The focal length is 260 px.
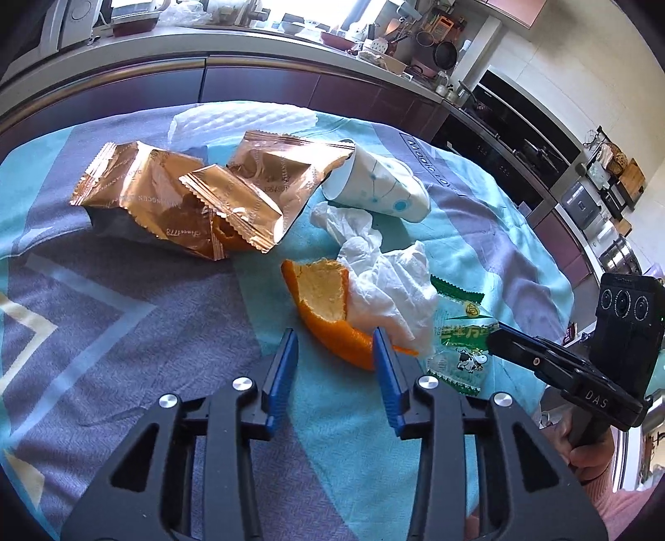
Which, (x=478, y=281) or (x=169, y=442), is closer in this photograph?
(x=169, y=442)

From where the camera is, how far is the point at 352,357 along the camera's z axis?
126 millimetres

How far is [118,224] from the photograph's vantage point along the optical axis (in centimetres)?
9.5

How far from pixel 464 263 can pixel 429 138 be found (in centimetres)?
141.9

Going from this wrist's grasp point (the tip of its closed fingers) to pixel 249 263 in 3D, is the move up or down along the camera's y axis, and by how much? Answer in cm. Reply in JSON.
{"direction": "up", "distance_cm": 3.9}

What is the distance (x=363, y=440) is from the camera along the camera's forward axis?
0.11 metres

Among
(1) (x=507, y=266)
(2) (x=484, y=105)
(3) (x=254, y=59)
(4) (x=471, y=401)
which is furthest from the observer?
(2) (x=484, y=105)

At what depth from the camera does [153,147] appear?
4.50 inches

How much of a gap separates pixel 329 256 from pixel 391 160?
12.6cm

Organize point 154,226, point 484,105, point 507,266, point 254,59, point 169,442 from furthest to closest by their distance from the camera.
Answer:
point 484,105 → point 254,59 → point 507,266 → point 154,226 → point 169,442

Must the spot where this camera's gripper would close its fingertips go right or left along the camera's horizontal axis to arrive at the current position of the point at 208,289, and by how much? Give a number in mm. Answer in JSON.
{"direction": "left", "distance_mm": 66}

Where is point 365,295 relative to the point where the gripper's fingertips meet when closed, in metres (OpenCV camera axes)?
(0.017, -0.021, 0.001)

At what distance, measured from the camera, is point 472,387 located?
14.4 cm

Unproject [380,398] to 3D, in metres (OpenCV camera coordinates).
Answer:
(0.025, 0.070, 0.126)

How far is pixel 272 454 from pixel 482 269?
266 millimetres

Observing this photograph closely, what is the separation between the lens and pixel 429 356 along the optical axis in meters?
0.14

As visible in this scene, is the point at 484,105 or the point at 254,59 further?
the point at 484,105

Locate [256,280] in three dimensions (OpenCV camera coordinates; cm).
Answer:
(-4.4, 0.6, 13.8)

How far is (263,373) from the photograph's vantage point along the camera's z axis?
0.277ft

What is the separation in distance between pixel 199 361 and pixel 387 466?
0.355 feet

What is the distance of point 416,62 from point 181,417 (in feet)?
6.89

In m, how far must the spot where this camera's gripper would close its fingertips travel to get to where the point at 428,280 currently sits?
0.06

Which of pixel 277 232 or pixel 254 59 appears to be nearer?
pixel 277 232

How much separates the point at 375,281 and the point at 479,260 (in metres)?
0.19

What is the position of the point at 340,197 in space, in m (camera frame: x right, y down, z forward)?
(0.005, -0.055, 0.192)

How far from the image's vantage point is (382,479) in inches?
3.82

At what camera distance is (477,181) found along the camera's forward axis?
18.41 inches
